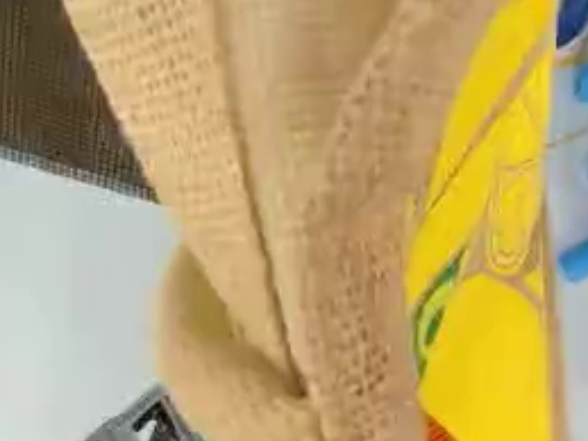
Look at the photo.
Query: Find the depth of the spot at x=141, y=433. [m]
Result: 0.59 m
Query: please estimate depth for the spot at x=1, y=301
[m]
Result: 1.25 m
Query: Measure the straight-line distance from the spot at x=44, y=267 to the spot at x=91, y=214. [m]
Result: 0.16 m
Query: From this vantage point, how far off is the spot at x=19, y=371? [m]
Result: 1.27 m
